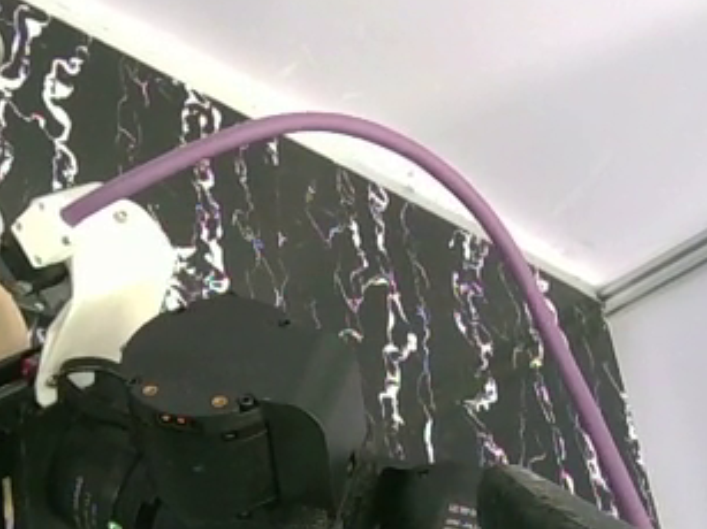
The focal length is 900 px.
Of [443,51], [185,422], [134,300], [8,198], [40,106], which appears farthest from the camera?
[443,51]

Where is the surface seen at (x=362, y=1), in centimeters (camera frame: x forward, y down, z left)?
(81.6, -22.6, -0.5)

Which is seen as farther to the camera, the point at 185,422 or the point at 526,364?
the point at 526,364

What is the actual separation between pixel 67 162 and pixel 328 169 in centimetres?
29.9

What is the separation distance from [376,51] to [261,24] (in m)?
0.11

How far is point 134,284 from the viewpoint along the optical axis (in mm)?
327

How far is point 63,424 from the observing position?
331 mm

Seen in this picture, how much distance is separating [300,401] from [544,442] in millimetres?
711

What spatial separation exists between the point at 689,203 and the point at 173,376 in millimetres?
937

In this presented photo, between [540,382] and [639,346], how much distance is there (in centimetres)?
23.6

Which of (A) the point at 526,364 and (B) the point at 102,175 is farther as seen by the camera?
(A) the point at 526,364

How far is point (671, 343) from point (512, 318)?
0.25 meters

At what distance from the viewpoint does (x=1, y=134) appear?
2.113 feet

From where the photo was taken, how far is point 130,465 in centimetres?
32.0

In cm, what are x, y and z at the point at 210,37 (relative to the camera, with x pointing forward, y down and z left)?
(82.7, -20.3, 13.0)

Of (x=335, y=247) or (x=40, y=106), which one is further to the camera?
(x=335, y=247)

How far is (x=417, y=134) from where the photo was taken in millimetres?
953

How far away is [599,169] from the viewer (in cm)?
102.3

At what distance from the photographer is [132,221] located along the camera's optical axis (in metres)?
0.34

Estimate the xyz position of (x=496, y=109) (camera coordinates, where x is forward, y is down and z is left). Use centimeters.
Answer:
(93.6, -15.1, -13.7)

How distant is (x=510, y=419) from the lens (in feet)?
2.94

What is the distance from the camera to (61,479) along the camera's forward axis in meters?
0.33

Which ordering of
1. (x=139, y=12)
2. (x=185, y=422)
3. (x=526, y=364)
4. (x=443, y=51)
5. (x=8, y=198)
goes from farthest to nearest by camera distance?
1. (x=526, y=364)
2. (x=443, y=51)
3. (x=139, y=12)
4. (x=8, y=198)
5. (x=185, y=422)
